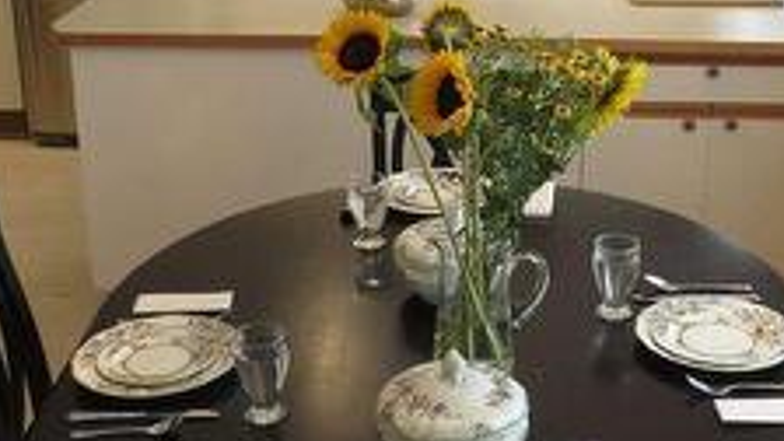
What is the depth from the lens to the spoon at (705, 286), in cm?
192.3
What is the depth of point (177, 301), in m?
1.820
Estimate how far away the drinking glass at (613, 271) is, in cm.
180.7
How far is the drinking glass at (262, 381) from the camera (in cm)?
151.5
